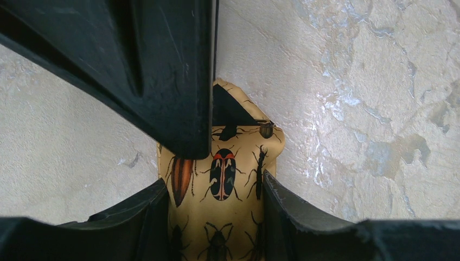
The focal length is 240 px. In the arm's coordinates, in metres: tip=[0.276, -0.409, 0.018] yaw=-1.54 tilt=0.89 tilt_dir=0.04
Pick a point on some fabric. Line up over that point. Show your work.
Fabric: at (213, 184)
Going straight down, the gripper lands at: (221, 170)
Error right in the image ≈ -0.001 m
Error up in the image ≈ -0.002 m
Image right, in the arm's axes = (cos(yaw), sin(yaw)) = (cos(-1.54), sin(-1.54)) = (0.031, -1.000)
Image up, in the arm's axes = (-sin(yaw), cos(yaw)) = (1.000, 0.031)
Move = error right × image right + error up × image up = -0.001 × (0.031, -1.000) + (-0.002) × (1.000, 0.031) = (-0.002, 0.001) m
New position = tip + move = (0.276, -0.409) + (-0.002, 0.001) = (0.274, -0.408) m
Length of the move = √((-0.002)² + 0.001²) = 0.002 m
Lined up before the move (within 0.02 m)? 0.002 < 0.02, so yes
